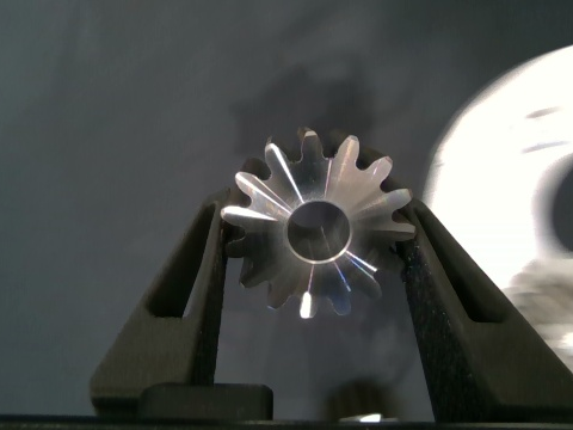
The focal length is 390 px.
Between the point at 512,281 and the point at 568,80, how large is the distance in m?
0.09

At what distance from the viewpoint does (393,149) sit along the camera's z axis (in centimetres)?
17.6

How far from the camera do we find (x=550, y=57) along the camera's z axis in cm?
16.1

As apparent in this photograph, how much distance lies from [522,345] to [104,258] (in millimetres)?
178

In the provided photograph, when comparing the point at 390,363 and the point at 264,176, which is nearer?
the point at 264,176

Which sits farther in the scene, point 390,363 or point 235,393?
point 390,363

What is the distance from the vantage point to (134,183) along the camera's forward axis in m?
0.18

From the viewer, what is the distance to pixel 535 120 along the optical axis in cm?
16.8

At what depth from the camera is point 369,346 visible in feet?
0.67

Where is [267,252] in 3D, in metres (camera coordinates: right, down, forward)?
(-0.005, 0.010, 0.103)

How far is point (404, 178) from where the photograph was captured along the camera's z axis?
0.18 metres

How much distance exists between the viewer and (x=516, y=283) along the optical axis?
18.7cm

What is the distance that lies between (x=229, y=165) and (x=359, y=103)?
6.4 centimetres

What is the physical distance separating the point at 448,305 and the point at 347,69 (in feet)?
0.39

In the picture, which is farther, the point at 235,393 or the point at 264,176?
the point at 264,176

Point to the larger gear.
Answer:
(316, 234)

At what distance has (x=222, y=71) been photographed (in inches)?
6.57

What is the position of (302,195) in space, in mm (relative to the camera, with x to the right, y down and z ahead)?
(4, -5, 100)
